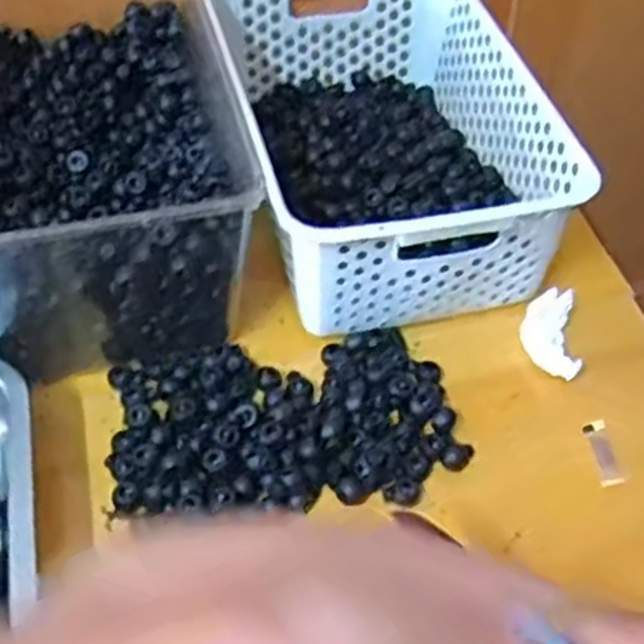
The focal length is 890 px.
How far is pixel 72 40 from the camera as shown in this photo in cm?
69.3

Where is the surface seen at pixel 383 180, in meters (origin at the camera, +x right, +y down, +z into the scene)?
(0.045, -0.102, 0.650)

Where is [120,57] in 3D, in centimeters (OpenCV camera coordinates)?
(-15.1, -19.8, 68.3)

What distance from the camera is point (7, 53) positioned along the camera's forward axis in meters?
0.676

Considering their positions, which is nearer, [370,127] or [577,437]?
[577,437]

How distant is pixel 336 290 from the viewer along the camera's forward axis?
56.8cm

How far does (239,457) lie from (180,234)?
13.5 cm

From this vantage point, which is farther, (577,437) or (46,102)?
(46,102)

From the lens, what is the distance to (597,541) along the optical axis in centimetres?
52.2

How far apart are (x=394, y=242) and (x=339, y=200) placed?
0.118 metres

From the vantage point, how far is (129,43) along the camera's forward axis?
2.232 feet

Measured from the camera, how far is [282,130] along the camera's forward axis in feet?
2.363

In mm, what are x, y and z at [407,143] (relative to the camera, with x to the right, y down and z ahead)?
(65, -135, 679)

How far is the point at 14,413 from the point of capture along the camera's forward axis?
51.7 centimetres

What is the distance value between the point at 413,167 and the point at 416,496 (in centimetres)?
25.4

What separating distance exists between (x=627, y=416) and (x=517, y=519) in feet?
0.335

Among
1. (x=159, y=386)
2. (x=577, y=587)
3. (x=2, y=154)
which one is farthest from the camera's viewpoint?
(x=2, y=154)

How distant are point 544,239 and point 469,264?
0.054 m

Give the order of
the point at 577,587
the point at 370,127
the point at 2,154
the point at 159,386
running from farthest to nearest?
the point at 370,127 → the point at 2,154 → the point at 159,386 → the point at 577,587

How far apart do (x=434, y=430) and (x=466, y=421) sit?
31 millimetres

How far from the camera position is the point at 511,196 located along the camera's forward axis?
654 mm

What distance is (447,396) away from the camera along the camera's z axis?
584mm
